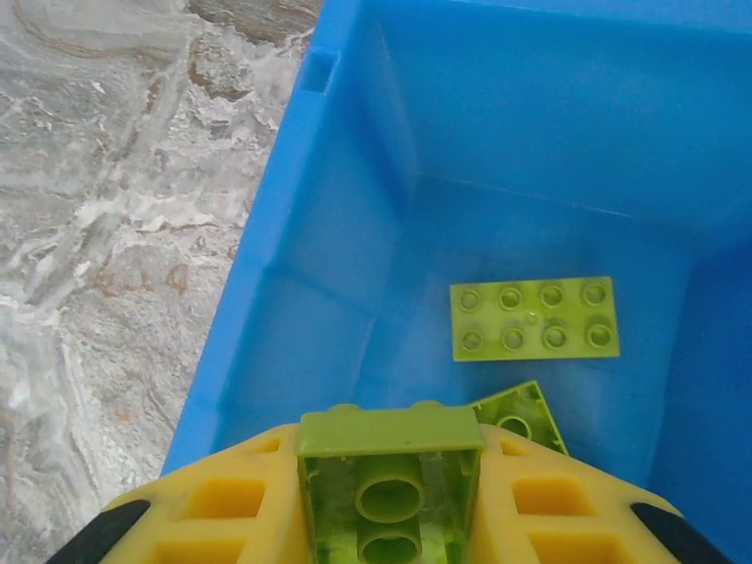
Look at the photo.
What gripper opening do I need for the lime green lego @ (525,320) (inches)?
Roughly 1.2 inches.
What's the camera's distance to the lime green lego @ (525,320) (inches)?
Close to 7.2 inches.
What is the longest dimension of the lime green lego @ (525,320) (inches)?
I make the lime green lego @ (525,320) about 2.5 inches.
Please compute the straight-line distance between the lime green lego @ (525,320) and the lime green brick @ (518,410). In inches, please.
Around 1.4 inches, point to point.
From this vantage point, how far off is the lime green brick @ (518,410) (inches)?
The camera is 6.9 inches from the lime green brick @ (518,410).
